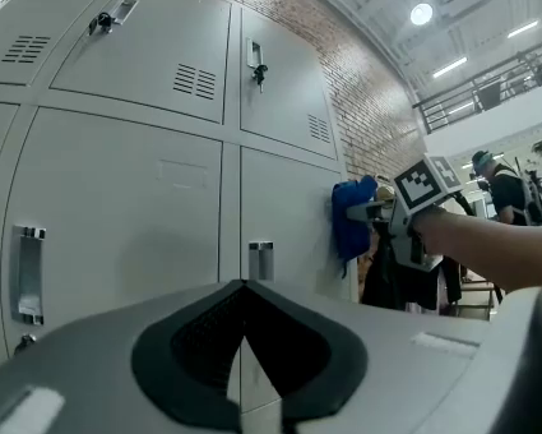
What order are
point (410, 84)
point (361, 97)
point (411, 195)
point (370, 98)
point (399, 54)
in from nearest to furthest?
point (411, 195) < point (361, 97) < point (370, 98) < point (399, 54) < point (410, 84)

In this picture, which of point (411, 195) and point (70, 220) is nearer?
point (70, 220)

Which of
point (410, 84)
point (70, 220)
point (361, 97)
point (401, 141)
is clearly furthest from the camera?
point (410, 84)

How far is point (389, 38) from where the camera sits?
10.322ft

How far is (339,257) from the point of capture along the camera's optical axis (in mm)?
387

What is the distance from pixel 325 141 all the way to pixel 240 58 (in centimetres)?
26.5

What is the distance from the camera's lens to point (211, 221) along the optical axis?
241mm

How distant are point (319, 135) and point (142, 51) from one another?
15.29 inches

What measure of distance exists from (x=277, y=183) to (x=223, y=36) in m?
0.338

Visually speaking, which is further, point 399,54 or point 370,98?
point 399,54

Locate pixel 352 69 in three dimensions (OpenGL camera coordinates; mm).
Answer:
(1211, 2001, -2160)

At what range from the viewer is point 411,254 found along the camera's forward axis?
0.272m

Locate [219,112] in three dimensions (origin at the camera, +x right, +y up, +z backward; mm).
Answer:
(-78, 163, -267)

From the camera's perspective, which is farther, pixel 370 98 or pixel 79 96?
pixel 370 98

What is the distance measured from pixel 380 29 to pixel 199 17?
546.5 centimetres

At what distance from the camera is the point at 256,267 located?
0.274m

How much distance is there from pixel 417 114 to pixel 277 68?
5675 millimetres

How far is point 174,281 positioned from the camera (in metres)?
0.205

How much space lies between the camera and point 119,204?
176 mm

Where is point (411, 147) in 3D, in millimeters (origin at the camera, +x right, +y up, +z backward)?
(2685, 1216, -3132)

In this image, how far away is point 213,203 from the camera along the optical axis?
246 millimetres

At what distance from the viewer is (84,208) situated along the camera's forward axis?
152 millimetres

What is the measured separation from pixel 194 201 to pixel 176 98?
156mm
